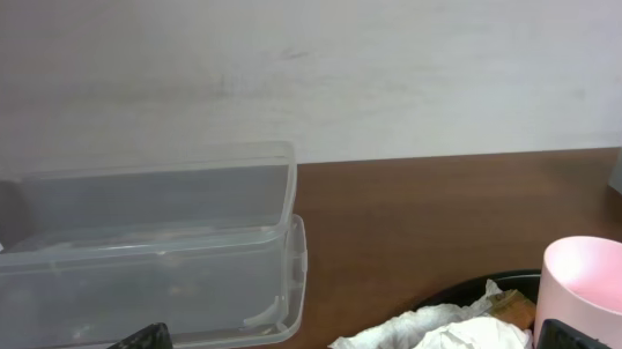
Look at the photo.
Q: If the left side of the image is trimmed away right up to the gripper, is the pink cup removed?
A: no
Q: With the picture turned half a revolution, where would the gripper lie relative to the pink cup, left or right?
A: right
